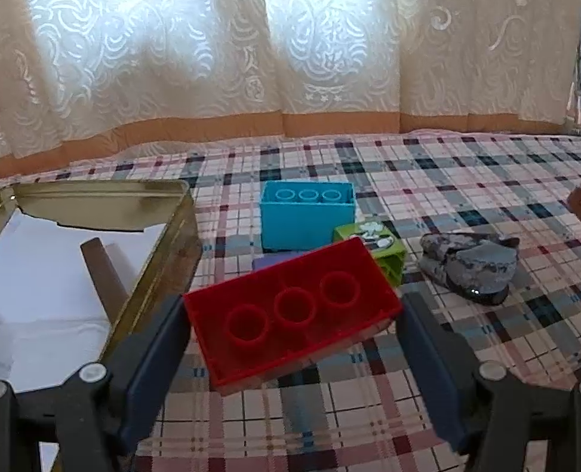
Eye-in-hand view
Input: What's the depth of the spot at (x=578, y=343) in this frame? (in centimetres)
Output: 16.9 centimeters
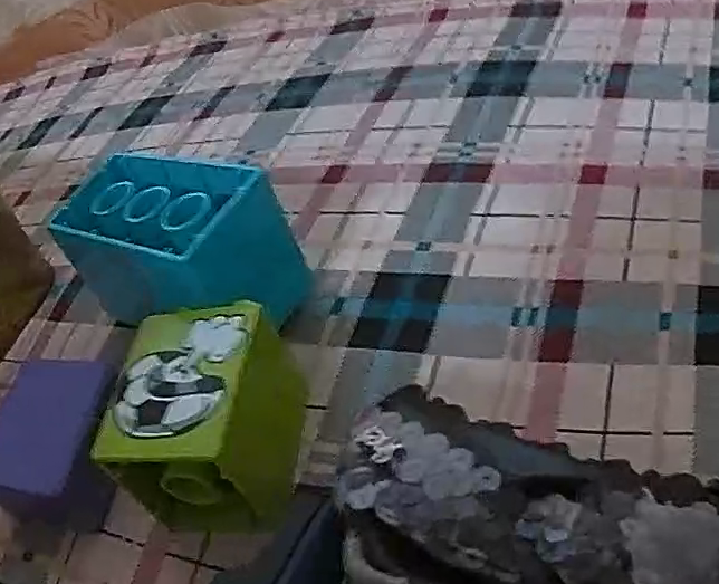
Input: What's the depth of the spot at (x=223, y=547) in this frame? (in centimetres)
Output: 14.3 centimeters
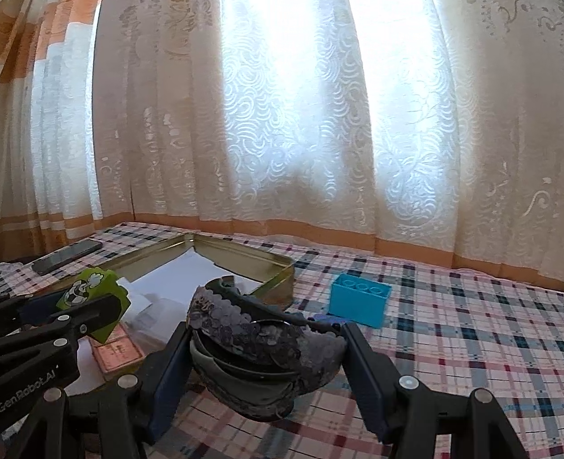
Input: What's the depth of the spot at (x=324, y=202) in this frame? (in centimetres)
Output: 47.8 centimeters
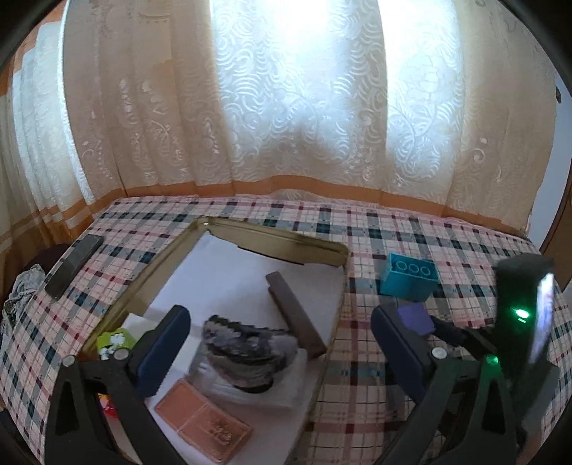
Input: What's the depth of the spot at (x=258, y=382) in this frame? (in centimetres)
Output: 11.9 centimeters
